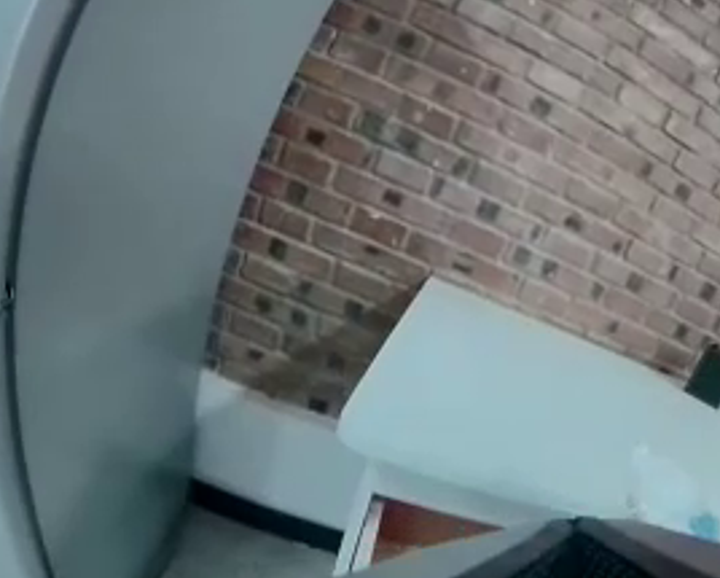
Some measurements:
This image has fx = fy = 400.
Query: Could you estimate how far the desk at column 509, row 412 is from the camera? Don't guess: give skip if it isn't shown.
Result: 38.6 cm
